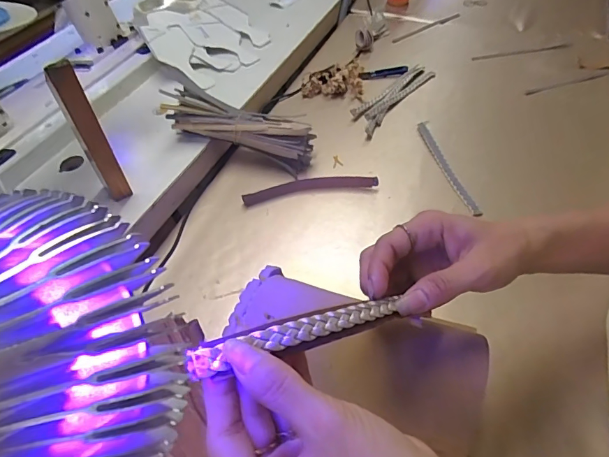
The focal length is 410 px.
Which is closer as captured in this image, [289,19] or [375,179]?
[375,179]

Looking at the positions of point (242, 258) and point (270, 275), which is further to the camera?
point (242, 258)

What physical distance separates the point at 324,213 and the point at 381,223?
7.8 centimetres

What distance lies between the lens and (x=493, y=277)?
273mm

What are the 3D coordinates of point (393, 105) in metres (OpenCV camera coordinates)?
(0.148, -0.204, 0.686)

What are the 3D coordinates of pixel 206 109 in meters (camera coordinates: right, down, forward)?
(-0.140, -0.170, 0.593)

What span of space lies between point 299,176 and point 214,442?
0.45 metres

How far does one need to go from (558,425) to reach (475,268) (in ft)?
0.69

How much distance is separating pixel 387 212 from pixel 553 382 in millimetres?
263

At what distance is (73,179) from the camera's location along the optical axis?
59.2 cm

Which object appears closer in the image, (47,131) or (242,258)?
(242,258)

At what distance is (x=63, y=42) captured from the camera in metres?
0.86

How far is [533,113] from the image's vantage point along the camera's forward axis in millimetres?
653

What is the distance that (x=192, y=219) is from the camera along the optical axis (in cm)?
56.3

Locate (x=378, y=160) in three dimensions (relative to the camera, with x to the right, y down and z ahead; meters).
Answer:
(0.108, -0.099, 0.604)

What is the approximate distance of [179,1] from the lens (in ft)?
2.69

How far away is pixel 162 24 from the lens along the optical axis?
0.79 metres

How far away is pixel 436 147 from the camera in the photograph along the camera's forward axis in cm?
61.6

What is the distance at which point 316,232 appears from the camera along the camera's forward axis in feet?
1.79

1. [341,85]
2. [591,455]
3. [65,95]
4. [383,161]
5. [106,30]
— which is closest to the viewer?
[591,455]

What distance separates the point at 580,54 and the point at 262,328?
2.668ft

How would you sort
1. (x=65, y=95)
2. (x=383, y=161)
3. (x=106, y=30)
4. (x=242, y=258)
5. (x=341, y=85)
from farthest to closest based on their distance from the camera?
(x=106, y=30) → (x=341, y=85) → (x=383, y=161) → (x=242, y=258) → (x=65, y=95)

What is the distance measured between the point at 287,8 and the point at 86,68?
417 mm
